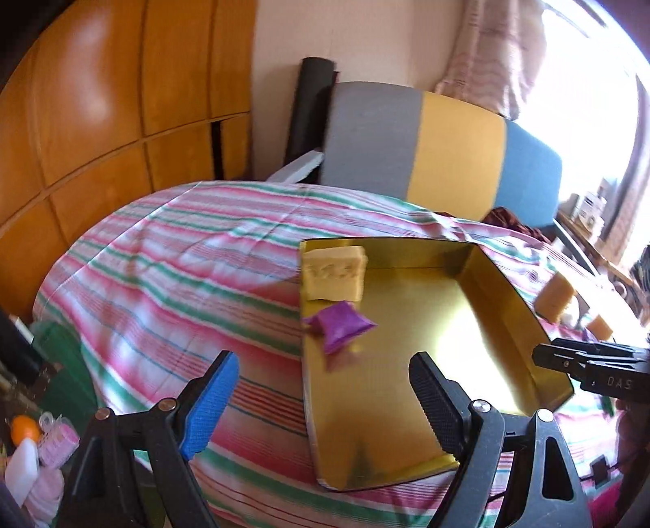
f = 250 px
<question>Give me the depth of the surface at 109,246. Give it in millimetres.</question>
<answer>373</answer>
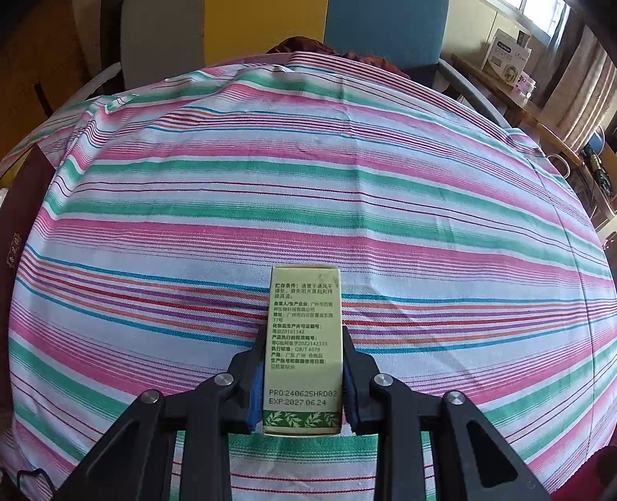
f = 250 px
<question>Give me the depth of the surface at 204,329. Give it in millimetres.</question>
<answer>117</answer>
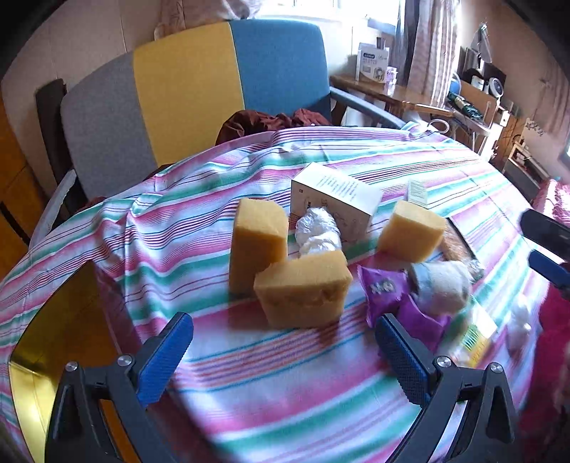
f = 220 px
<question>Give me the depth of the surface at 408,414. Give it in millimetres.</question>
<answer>126</answer>
